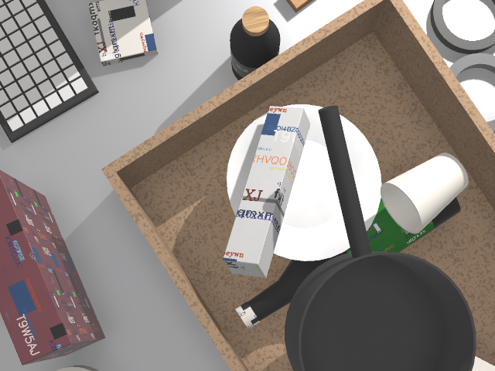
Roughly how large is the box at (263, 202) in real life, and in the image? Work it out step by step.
True span ≈ 21.1 cm
Endpoints: (243, 274), (290, 107)
Apparent span = √((290 − 243)² + (274 − 107)²) = 173 px
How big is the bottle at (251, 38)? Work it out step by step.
True span ≈ 6.2 cm
Endpoints: (231, 52), (274, 24)
Apparent span = √((274 − 231)² + (52 − 24)²) = 51 px
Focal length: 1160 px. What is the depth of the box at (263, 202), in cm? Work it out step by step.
Distance from the camera = focal length × true span / apparent span = 1160 × 21.1 / 173 = 141.5 cm
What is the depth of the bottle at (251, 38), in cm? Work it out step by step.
Distance from the camera = focal length × true span / apparent span = 1160 × 6.2 / 51 = 141.0 cm
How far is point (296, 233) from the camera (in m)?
1.404
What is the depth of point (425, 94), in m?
1.463
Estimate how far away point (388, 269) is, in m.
1.388
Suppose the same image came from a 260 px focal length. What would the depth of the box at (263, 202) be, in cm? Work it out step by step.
Distance from the camera = focal length × true span / apparent span = 260 × 21.1 / 173 = 31.7 cm
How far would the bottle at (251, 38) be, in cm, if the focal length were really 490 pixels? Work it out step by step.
Distance from the camera = focal length × true span / apparent span = 490 × 6.2 / 51 = 59.6 cm
